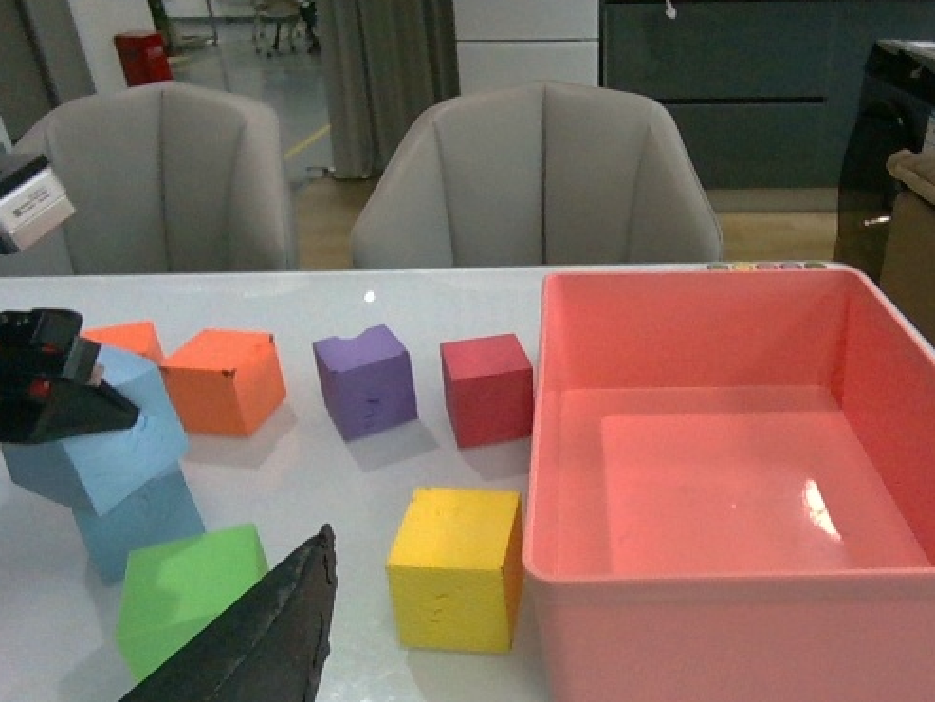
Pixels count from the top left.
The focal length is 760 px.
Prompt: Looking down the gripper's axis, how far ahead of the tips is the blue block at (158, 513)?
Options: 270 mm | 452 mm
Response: 270 mm

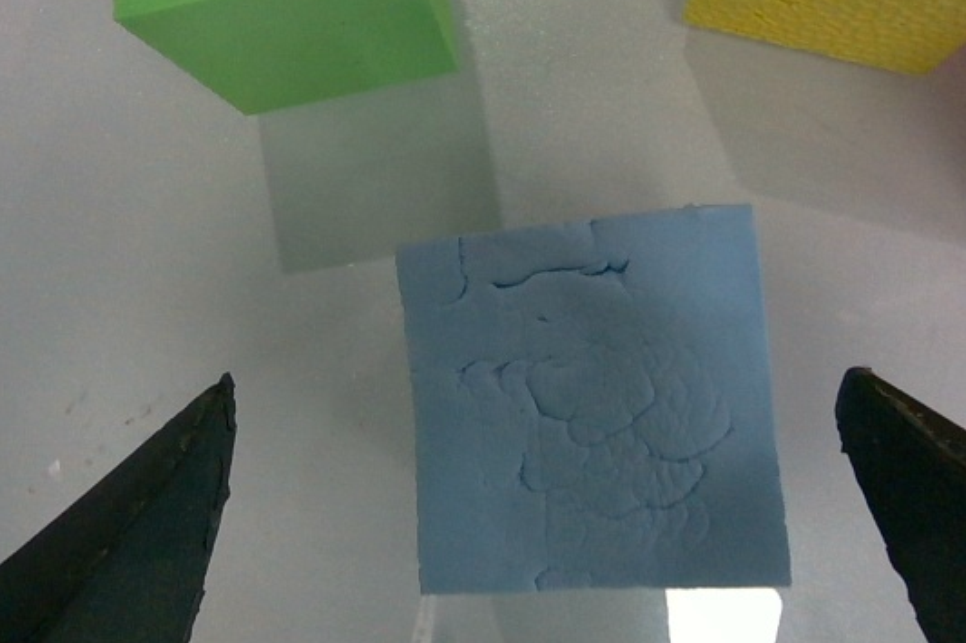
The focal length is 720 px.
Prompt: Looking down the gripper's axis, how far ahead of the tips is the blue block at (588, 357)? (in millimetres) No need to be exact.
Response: 15 mm

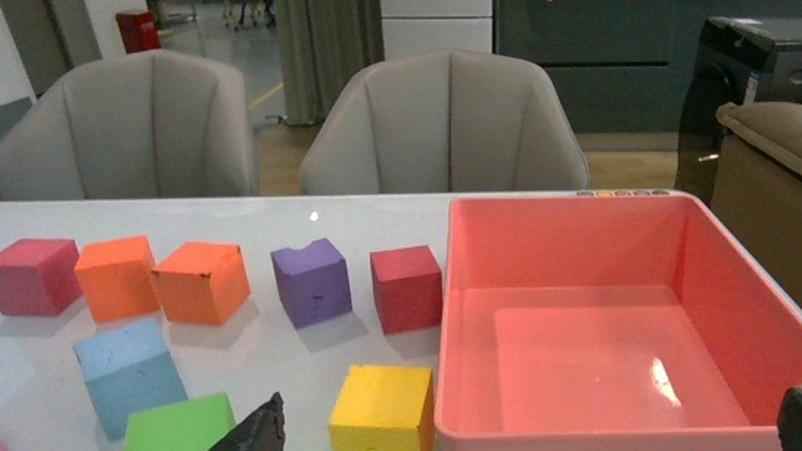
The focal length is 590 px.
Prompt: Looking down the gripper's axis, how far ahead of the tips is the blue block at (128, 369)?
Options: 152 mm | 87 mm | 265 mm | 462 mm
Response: 265 mm

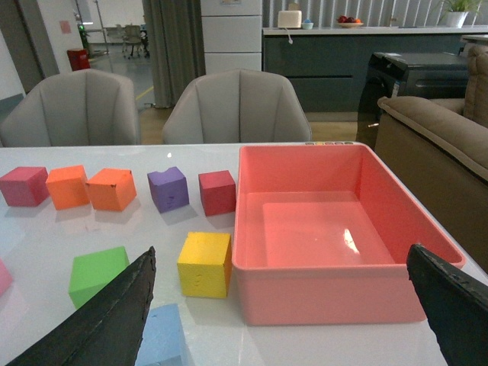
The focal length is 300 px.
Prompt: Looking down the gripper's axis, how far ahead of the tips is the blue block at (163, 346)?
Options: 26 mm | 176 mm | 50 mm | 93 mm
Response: 93 mm

